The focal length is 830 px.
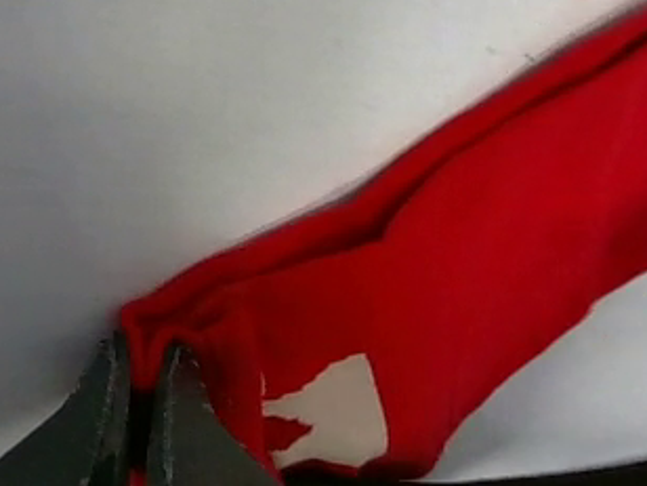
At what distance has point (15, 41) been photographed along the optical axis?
4.31 inches

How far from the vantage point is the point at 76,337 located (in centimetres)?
14.3

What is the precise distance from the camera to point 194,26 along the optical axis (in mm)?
127

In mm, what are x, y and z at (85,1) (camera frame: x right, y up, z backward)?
(-34, 34, -113)

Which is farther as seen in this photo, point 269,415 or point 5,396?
point 269,415

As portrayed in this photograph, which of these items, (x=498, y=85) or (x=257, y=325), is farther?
(x=498, y=85)

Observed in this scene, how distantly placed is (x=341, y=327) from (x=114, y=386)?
0.068 meters

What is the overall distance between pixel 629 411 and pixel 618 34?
0.184m

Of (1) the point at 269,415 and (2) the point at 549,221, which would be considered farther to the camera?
(2) the point at 549,221

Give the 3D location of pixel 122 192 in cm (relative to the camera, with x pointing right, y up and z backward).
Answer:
(-3.3, 0.8, -13.4)

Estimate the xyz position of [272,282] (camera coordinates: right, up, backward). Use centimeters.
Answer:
(-1.0, -0.8, -16.0)

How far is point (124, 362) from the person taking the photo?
12.8 cm

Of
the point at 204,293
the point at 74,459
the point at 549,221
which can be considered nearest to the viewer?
the point at 74,459

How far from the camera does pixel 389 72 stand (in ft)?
0.522

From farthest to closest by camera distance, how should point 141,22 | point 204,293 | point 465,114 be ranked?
point 465,114
point 204,293
point 141,22

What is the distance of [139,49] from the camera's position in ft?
0.403

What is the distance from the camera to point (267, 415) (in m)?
0.171

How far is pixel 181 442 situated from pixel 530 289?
0.139 metres

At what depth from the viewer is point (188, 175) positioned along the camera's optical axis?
0.461 feet

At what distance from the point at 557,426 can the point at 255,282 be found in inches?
7.01

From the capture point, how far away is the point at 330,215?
0.550ft

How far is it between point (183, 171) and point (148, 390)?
0.129 feet

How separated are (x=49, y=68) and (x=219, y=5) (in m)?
0.029
